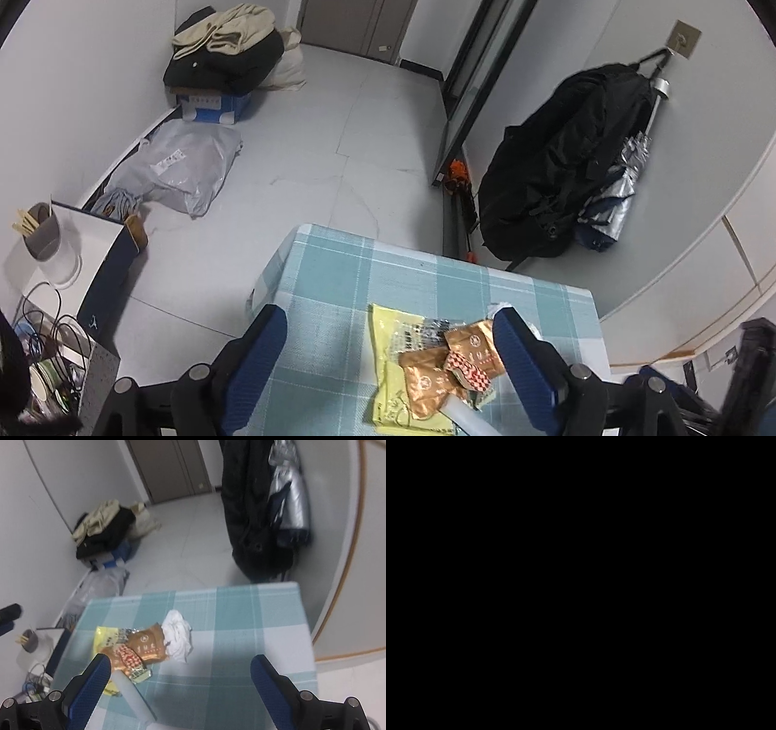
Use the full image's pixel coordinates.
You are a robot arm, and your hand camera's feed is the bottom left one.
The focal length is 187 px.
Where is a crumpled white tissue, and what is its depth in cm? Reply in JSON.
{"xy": [177, 636], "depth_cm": 26.9}
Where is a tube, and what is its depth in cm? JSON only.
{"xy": [136, 700], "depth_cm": 21.7}
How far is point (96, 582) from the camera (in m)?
1.033
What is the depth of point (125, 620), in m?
0.331
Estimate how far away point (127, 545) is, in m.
1.414
